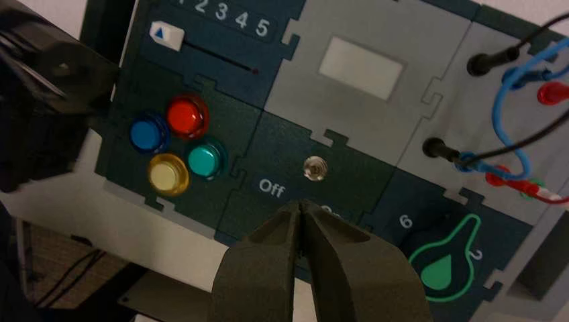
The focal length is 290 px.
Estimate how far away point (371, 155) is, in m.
0.20
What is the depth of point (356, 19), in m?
0.19
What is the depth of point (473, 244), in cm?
20.4
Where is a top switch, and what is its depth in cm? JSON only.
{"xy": [313, 167], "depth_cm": 20.8}
